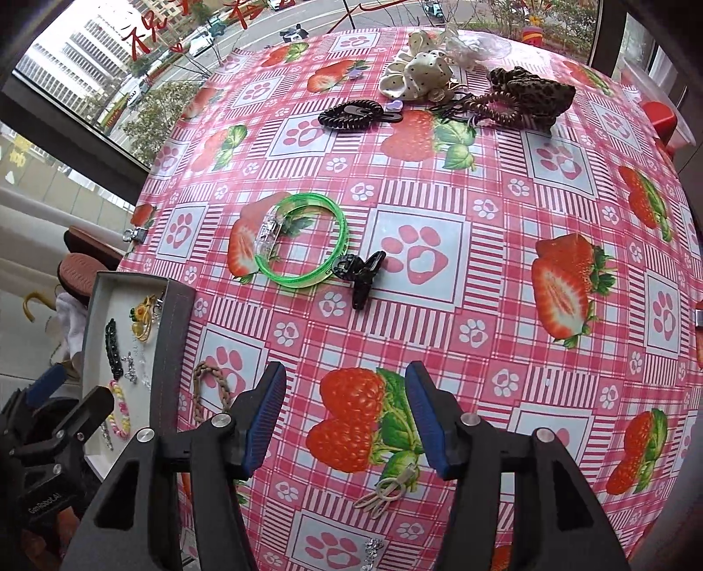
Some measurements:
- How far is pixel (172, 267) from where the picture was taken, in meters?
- 0.254 m
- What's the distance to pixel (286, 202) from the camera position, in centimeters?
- 20.9 cm
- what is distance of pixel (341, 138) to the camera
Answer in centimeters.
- 22.9 cm
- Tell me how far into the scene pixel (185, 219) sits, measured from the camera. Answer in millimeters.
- 266 mm
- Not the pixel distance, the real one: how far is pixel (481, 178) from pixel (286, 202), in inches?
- 6.4 in
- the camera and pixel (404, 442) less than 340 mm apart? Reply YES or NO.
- YES
